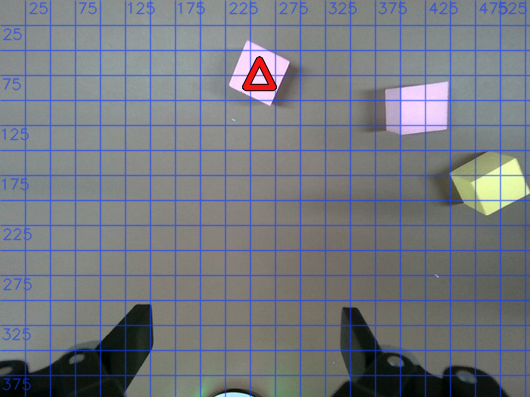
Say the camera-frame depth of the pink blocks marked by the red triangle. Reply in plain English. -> Its depth is about 0.405 meters.
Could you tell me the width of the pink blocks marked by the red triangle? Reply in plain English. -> Probably around 0.060 meters.
